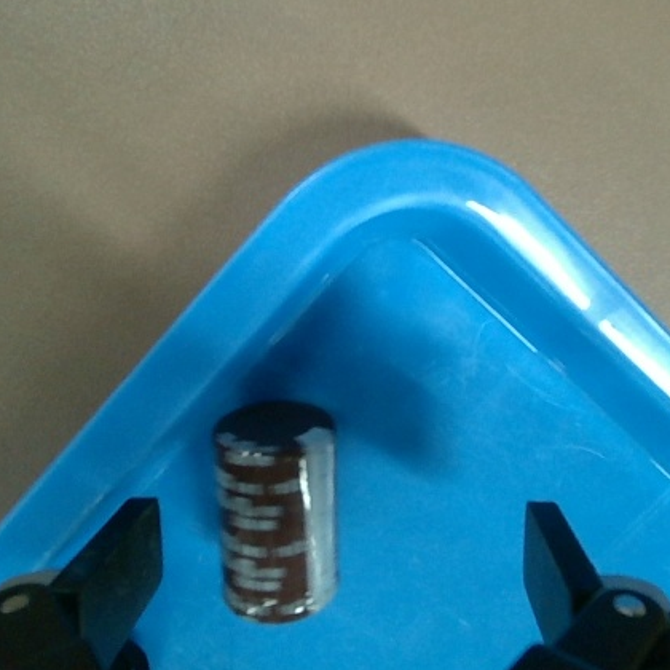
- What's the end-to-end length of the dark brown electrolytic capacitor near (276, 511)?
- 5.0 cm
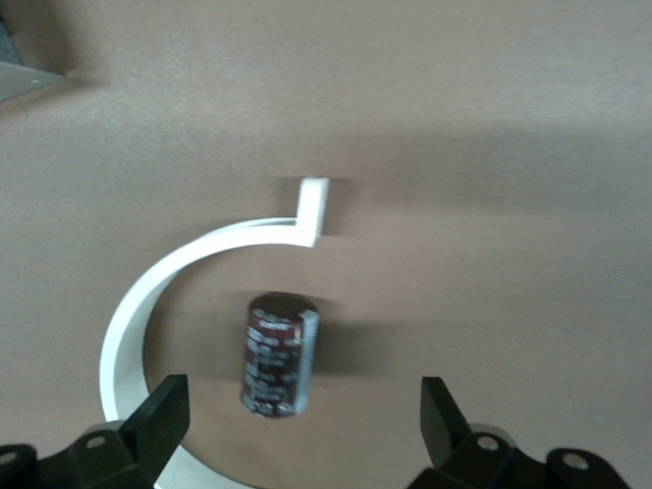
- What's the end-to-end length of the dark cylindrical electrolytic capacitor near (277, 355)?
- 5.3 cm
